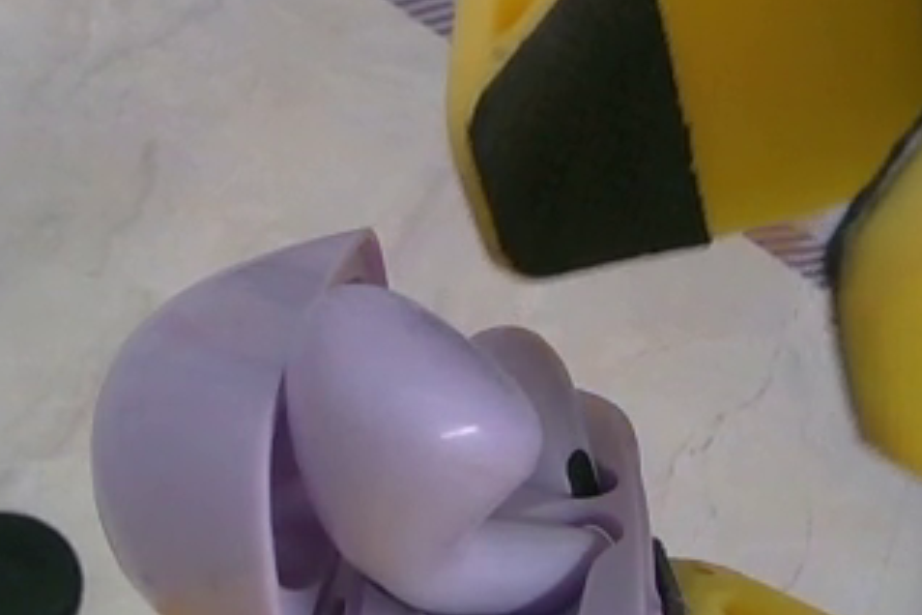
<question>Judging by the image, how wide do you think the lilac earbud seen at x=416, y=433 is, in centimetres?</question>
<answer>Approximately 1.4 centimetres.</answer>
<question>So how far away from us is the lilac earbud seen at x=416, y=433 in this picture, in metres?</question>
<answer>Approximately 0.061 metres.</answer>
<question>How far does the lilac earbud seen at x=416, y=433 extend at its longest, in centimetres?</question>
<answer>Approximately 2.2 centimetres.</answer>
